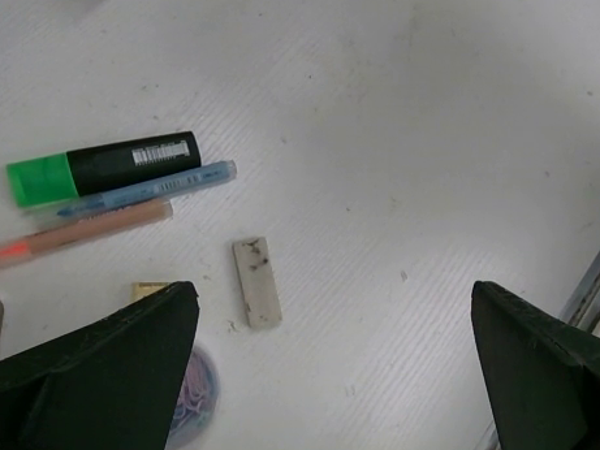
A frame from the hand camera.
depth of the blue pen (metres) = 0.317
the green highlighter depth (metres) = 0.309
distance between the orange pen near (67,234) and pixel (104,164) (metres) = 0.046
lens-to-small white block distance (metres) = 0.318
